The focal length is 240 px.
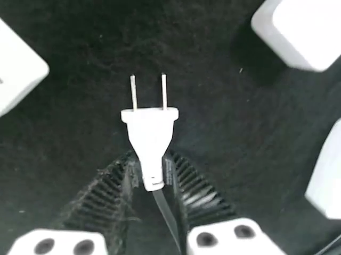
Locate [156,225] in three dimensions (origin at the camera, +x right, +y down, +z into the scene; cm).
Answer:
(-0.7, 5.8, 13.9)

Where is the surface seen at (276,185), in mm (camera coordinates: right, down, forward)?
(60, 33, 133)

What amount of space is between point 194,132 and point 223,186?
0.037m

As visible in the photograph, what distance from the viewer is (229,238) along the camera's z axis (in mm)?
72

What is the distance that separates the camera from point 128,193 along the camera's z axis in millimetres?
97

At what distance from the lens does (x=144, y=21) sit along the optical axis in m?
0.095

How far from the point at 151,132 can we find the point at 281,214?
97 mm

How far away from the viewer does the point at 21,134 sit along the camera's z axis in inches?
4.35

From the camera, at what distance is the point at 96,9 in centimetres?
9.2

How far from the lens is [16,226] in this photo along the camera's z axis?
13.2cm

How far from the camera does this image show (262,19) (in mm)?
87

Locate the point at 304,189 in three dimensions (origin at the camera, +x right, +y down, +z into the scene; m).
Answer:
(0.077, 0.037, 0.136)

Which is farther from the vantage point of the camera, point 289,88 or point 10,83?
point 289,88

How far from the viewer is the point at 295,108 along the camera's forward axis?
0.115 meters

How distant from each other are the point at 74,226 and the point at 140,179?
0.133ft

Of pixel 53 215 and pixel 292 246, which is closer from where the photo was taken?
pixel 53 215

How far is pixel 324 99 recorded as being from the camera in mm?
114

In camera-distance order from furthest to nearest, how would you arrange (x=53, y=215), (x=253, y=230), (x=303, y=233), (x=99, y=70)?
(x=303, y=233), (x=53, y=215), (x=99, y=70), (x=253, y=230)

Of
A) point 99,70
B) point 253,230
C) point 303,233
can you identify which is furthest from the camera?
point 303,233

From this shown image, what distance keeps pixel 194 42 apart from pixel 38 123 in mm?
77

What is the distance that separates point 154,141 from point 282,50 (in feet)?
0.207

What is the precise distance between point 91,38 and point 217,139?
0.072m

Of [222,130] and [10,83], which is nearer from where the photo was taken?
[10,83]
